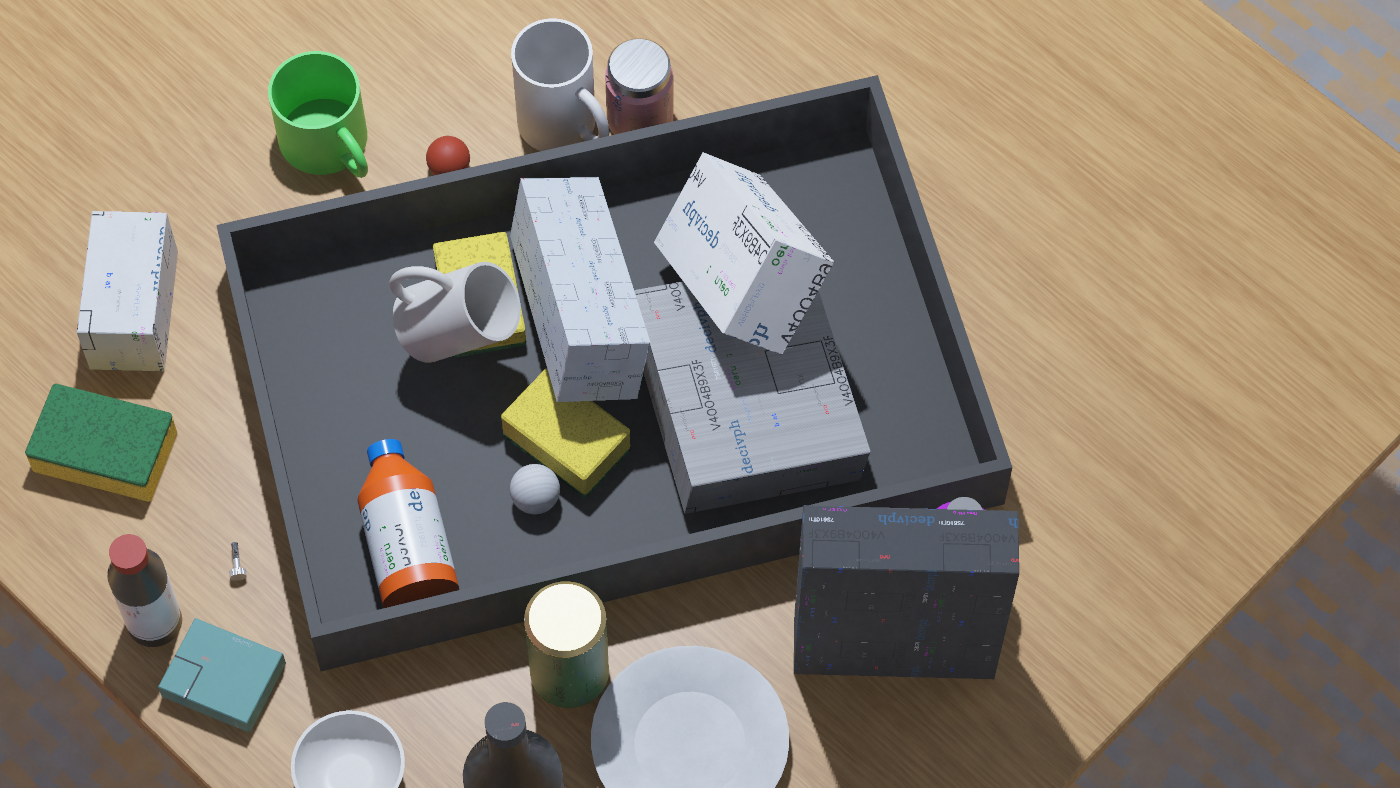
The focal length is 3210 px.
Query: Is the ball at x=447, y=155 in excess of 200 centimeters from the lens?
Result: yes
Query: how far is it the sponge at x=101, y=442 to the box at x=127, y=291
Tell me briefly.
Result: Best guess: 13 centimeters.
Query: What's the camera's distance to the sponge at x=101, y=442? Tell me briefly.
Result: Somewhere near 274 centimeters.
